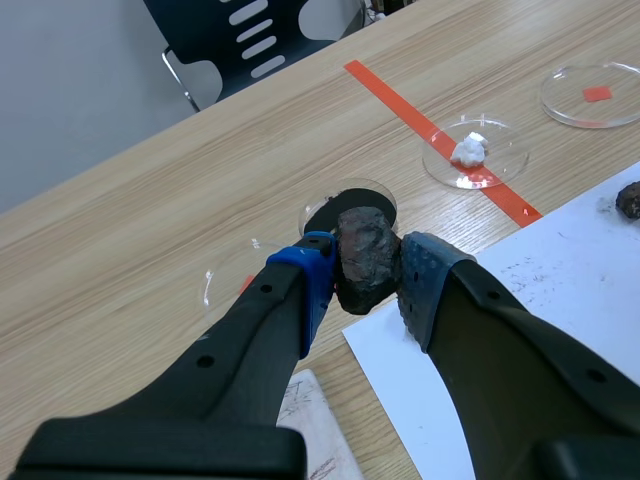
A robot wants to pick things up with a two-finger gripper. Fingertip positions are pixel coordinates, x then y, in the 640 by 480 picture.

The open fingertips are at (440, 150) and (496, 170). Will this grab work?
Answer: Yes

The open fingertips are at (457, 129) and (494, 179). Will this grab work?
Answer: Yes

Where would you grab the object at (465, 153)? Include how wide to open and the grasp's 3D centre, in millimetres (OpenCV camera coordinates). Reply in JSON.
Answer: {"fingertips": [[444, 157], [494, 148]], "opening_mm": 44, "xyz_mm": [131, -85, 353]}

